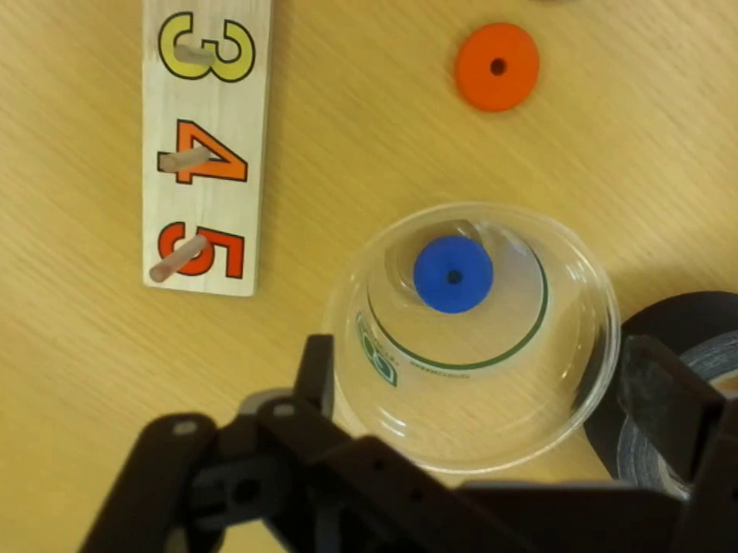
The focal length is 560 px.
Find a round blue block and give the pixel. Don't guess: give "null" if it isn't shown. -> (453,274)
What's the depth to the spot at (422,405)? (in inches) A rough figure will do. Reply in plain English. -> The distance from the camera to the spot at (422,405) comes out to 12 in.
